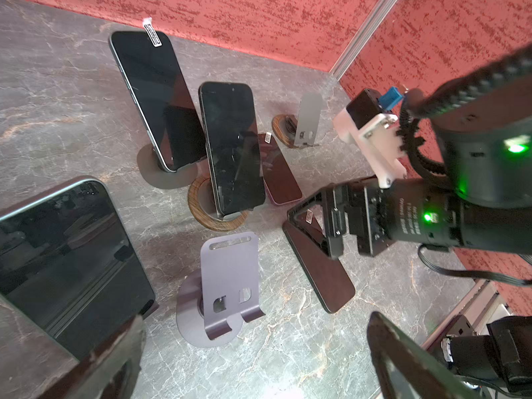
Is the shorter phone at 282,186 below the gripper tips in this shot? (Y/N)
N.

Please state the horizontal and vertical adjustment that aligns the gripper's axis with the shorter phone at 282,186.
5.2cm to the right, then 7.8cm down.

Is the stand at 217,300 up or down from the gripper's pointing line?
Down.

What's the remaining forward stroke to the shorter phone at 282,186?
31.4cm.

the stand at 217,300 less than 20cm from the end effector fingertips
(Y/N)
Y.

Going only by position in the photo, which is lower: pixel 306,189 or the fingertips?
The fingertips.

